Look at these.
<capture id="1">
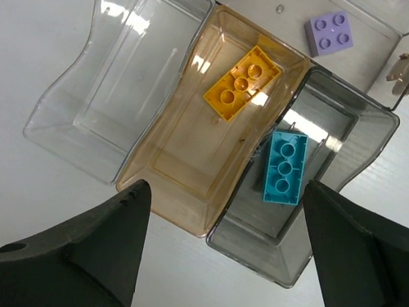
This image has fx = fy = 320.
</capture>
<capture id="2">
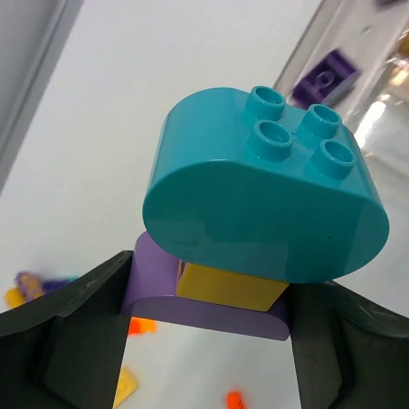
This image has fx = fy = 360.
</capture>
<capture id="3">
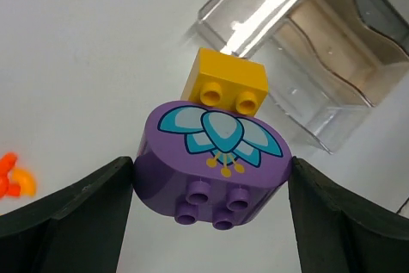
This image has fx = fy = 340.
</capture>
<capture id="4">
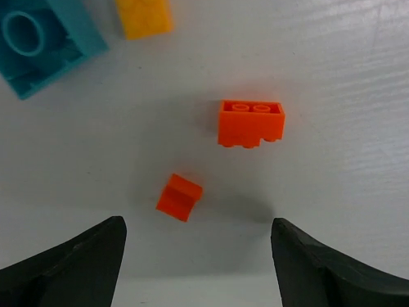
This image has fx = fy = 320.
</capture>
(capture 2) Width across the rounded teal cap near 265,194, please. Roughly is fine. 54 mm.
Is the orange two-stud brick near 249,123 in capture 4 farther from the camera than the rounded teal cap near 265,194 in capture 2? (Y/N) Y.
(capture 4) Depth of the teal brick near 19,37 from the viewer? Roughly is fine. 108 mm.
